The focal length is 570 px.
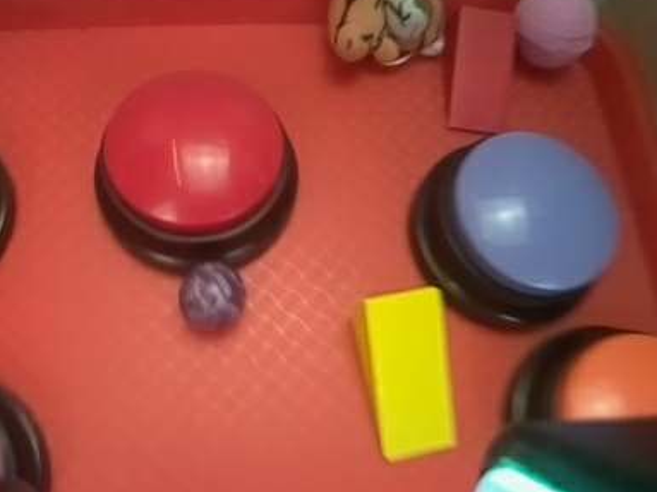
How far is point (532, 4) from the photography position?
0.29 meters

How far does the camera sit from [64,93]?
259 mm

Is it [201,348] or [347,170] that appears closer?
[201,348]

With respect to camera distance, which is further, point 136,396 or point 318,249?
point 318,249

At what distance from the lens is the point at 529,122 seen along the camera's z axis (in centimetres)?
29.6

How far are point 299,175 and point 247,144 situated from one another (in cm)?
4.4

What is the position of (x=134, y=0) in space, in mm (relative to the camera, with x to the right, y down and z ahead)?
(-92, -119, 273)

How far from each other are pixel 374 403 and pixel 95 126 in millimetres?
175

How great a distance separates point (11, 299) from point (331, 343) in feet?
0.44

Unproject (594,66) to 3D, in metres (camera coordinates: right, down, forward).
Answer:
(0.139, -0.094, 0.311)

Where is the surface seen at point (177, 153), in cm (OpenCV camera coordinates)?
(-5.6, -3.5, 21.3)

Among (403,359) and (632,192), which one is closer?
(403,359)

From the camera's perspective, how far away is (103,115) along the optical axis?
25.8 centimetres

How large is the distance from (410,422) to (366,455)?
0.073ft

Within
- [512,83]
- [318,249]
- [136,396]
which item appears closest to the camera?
[136,396]

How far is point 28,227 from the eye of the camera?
23.2cm

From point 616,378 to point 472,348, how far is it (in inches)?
2.20

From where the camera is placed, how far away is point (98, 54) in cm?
27.0

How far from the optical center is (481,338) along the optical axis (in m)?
0.24

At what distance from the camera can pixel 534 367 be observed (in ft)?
0.76

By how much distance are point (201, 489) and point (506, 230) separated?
155mm

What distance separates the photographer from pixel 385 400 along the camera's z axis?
217 mm

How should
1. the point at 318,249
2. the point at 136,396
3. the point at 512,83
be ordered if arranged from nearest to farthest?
the point at 136,396 < the point at 318,249 < the point at 512,83
